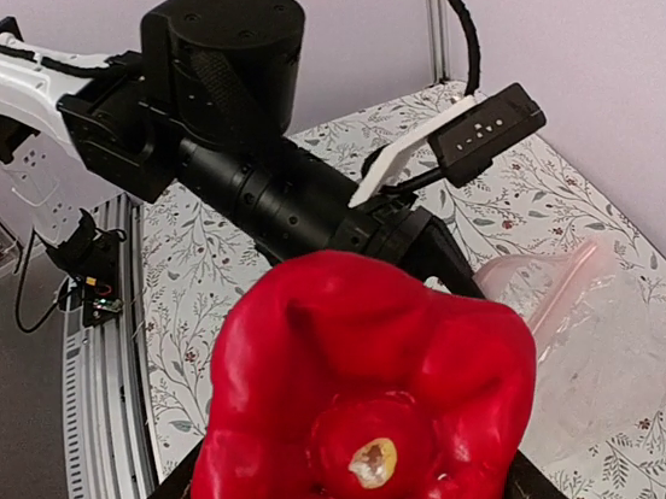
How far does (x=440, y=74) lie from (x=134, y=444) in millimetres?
899

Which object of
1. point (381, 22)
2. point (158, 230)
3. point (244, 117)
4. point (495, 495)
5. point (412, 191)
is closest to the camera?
point (495, 495)

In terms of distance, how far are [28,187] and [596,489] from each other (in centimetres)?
70.6

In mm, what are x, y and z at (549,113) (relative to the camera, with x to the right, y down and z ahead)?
(358, -223, 590)

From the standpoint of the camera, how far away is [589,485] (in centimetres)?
30.8

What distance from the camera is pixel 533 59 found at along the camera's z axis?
0.563 meters

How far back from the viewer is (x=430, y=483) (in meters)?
0.064

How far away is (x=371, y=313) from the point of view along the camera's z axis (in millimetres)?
65

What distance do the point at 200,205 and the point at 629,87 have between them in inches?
27.31

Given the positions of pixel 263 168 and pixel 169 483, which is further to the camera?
pixel 263 168

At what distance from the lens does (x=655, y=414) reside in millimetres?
328

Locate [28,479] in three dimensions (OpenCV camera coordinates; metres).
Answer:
(-0.438, 0.331, 0.414)

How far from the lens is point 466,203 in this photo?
577 millimetres

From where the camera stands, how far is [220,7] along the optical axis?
148 millimetres

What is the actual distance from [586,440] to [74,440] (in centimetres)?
62.9

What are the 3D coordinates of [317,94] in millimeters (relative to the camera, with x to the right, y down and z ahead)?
(-32, -315, 797)

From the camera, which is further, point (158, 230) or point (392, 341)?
point (158, 230)

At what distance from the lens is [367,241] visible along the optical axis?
162 mm

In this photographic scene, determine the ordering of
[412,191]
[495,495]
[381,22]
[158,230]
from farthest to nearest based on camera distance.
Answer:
[381,22]
[158,230]
[412,191]
[495,495]

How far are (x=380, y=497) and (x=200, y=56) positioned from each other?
0.487 feet

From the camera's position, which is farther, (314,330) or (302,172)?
(302,172)

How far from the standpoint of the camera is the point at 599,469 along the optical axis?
1.035 ft

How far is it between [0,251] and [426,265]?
102.4 centimetres
